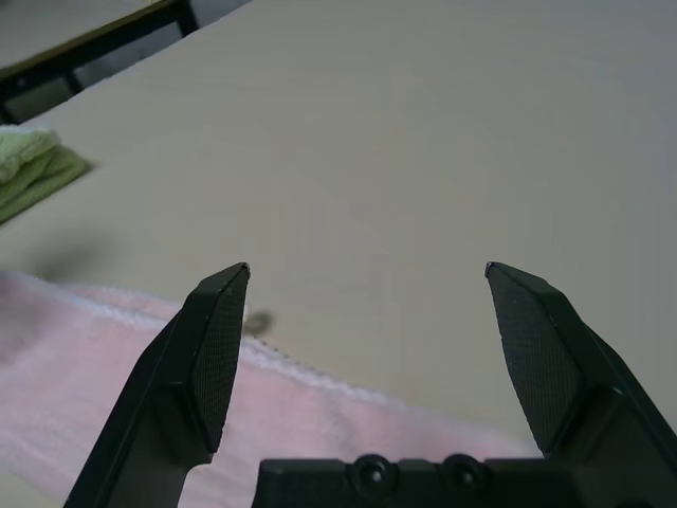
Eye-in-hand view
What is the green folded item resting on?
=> It is resting on a pale, smooth surface.
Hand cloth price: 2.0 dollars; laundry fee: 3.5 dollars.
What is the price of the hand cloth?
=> The hand cloth price is 2.0 dollars.
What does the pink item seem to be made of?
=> Soft, fuzzy fabric
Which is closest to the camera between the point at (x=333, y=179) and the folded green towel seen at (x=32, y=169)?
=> The point at (x=333, y=179)
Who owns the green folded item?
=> Can't tell from the photo
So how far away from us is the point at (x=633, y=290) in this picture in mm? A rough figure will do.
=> ~251 mm
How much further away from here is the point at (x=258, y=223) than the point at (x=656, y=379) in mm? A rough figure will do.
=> ~131 mm
